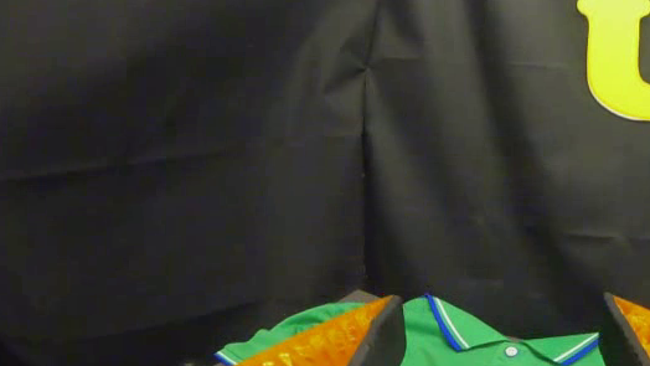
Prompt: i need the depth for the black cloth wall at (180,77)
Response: ~0.68 metres

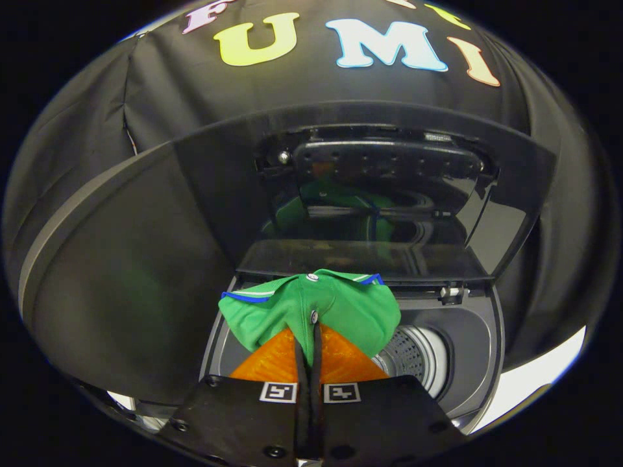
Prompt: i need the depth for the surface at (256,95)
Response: ~0.55 metres

